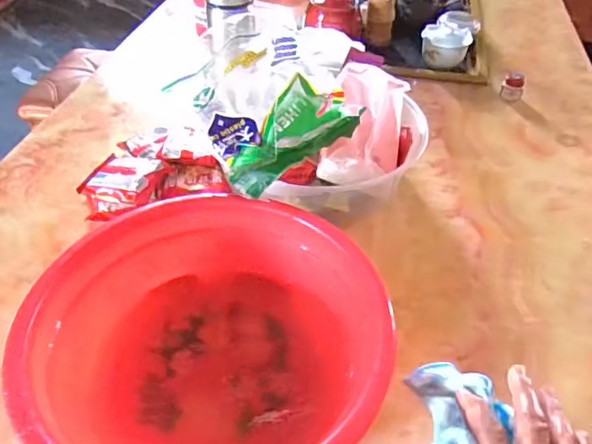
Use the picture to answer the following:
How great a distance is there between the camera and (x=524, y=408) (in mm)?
371

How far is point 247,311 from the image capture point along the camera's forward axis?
0.562 metres

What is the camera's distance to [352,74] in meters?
0.680

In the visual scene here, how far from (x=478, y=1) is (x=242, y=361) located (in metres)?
1.096

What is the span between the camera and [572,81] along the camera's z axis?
0.985 meters

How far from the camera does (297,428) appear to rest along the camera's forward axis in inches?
18.17

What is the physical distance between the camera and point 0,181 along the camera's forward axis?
713mm

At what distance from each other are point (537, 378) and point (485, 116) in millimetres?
495

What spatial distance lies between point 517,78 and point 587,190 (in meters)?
0.255

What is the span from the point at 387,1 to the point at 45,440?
91.9 centimetres

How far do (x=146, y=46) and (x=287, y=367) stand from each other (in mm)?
713

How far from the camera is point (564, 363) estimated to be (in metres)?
0.537

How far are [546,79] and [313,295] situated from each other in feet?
2.375

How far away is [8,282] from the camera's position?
59.1 centimetres

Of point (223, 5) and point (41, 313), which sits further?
point (223, 5)

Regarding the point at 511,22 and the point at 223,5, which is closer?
the point at 223,5

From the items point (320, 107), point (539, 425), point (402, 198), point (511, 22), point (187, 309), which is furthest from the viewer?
point (511, 22)

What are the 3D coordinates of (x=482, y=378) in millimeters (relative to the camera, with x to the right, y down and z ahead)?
(155, 130, 438)

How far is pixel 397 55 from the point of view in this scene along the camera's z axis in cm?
104.4

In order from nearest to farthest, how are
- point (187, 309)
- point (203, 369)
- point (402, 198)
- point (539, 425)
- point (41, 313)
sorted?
point (539, 425) → point (41, 313) → point (203, 369) → point (187, 309) → point (402, 198)

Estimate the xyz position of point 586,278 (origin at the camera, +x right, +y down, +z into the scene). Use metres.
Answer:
(0.343, 0.067, 0.625)

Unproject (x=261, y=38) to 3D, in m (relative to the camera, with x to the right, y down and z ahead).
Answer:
(-0.039, -0.212, 0.610)

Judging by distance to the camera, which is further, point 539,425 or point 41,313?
point 41,313
